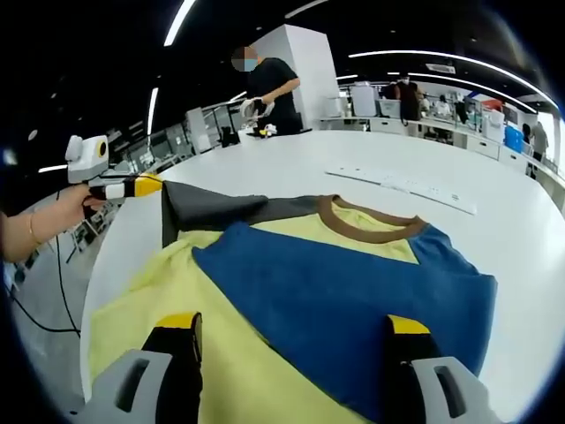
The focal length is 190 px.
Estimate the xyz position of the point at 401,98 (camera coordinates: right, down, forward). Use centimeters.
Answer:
(121.2, -140.8, 138.2)

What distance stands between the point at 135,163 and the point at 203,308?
19.015 ft

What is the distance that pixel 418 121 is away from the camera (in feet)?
4.698

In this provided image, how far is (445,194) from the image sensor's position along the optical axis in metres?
0.223

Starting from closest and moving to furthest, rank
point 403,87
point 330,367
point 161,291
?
point 330,367, point 161,291, point 403,87

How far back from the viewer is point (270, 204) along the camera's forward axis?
0.940 ft

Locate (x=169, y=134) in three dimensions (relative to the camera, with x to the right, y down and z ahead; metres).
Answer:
(-3.326, -2.624, 3.958)

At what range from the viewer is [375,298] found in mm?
125

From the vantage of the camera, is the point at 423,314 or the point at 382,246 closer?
the point at 423,314

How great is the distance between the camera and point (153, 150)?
3850mm

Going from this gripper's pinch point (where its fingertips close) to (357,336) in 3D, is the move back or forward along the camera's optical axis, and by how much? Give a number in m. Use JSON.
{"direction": "back", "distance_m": 0.023}

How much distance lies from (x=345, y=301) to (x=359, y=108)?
2432 mm

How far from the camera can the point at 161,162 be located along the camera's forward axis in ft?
13.145

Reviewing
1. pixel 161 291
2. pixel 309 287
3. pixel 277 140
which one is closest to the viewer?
pixel 309 287

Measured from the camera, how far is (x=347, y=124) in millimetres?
2695

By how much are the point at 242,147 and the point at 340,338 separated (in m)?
1.065

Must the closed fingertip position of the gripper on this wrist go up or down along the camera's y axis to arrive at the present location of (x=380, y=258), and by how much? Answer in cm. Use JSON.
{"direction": "up", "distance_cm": 2.8}

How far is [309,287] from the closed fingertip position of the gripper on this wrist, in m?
0.023

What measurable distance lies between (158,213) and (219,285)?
0.374 meters

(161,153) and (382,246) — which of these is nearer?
(382,246)

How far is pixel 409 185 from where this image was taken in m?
0.267

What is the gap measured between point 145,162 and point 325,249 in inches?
227.27

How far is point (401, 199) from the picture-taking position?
237mm

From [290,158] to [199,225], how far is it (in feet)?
1.156

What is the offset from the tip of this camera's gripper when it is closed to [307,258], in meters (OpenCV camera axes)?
(0.006, -0.027, 0.048)

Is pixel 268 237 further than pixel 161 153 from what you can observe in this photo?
No

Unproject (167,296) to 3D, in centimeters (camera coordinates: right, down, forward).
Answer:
(-13.3, 7.4, 16.3)
